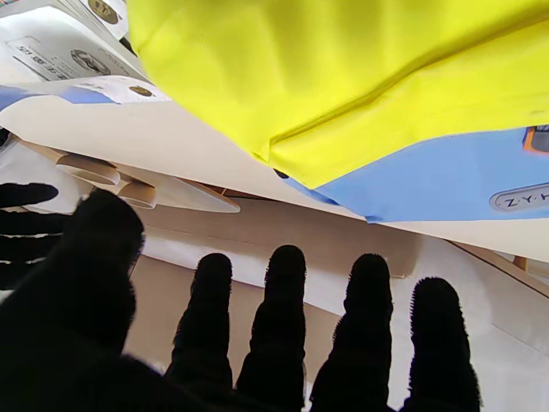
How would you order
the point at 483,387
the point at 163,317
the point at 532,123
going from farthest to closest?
the point at 163,317
the point at 483,387
the point at 532,123

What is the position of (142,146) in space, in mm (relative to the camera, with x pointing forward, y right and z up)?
(593, -248, 111)

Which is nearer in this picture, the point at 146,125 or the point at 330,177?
the point at 330,177

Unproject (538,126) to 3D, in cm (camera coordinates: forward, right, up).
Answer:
(18.5, 15.9, 4.8)

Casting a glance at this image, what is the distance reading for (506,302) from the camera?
0.52m

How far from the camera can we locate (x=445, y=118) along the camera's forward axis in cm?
20.4

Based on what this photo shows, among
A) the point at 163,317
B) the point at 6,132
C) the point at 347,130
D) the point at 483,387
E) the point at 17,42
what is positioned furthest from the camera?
the point at 6,132

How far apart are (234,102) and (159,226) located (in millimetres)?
591

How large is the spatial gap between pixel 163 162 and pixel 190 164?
82 millimetres

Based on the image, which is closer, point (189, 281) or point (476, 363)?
point (476, 363)

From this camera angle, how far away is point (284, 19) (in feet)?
0.61

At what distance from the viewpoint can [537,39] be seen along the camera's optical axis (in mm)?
141

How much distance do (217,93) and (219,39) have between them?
0.04 metres

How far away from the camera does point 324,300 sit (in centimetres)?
56.3

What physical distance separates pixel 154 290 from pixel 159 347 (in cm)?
12.8

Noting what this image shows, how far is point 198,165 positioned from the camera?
0.58 meters

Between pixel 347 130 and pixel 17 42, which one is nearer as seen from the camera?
pixel 347 130

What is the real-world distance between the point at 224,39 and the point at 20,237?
0.24 metres

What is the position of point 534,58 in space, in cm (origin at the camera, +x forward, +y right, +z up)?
(14.7, 12.4, 7.0)

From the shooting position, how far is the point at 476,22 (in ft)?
0.50

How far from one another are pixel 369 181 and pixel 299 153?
0.268 ft

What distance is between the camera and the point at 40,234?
27.8 cm

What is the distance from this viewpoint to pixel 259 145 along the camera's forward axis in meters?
0.29
